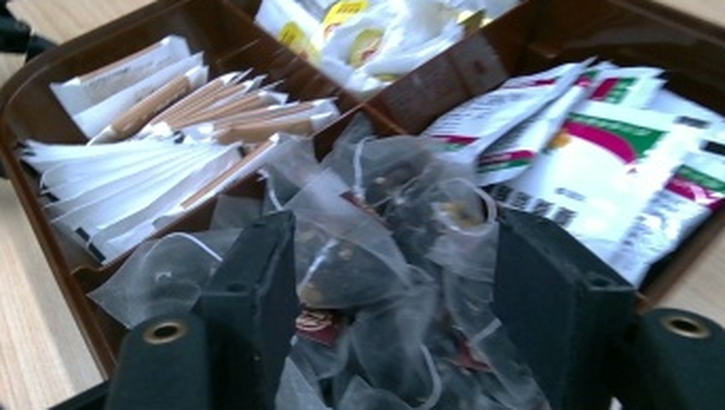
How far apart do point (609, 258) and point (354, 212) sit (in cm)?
8.7

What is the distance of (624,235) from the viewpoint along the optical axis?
0.155m

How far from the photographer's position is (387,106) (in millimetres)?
205

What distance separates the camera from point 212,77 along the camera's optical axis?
263mm

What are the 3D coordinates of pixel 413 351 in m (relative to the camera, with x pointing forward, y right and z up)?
(0.134, 0.015, -0.043)

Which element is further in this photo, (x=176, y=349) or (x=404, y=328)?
(x=404, y=328)

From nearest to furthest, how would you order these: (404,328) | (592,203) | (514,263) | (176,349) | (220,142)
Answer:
(176,349) → (514,263) → (404,328) → (592,203) → (220,142)

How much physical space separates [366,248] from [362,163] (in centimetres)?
3.3

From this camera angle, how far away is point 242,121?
0.631ft

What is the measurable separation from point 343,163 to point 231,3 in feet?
0.454

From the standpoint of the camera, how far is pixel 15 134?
0.199 meters

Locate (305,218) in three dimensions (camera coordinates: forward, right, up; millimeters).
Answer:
(161, -20, -5)

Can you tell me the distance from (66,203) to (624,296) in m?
0.183

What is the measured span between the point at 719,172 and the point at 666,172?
2.5 centimetres

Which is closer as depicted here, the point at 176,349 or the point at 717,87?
the point at 176,349

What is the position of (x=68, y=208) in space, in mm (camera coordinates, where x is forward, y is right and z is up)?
(171, -111, -1)

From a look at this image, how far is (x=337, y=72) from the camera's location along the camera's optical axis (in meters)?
0.211

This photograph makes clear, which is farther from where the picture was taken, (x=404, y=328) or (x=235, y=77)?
(x=235, y=77)

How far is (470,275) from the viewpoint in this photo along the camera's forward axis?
0.462 ft

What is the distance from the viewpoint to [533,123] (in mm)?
183

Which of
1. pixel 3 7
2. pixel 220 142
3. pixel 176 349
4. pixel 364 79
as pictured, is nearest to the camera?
pixel 176 349

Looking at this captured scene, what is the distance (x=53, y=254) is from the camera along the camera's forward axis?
0.149 meters
